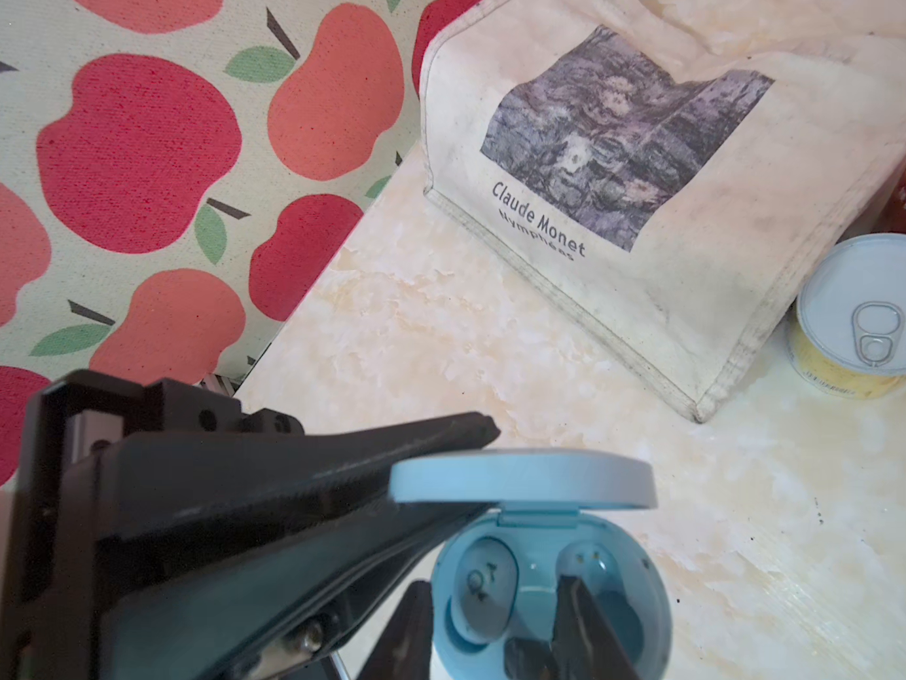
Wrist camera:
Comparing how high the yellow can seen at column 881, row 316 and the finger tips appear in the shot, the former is higher.
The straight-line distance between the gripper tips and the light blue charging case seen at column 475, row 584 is 0.009 m.
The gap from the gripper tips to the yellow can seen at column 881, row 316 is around 0.257 m.
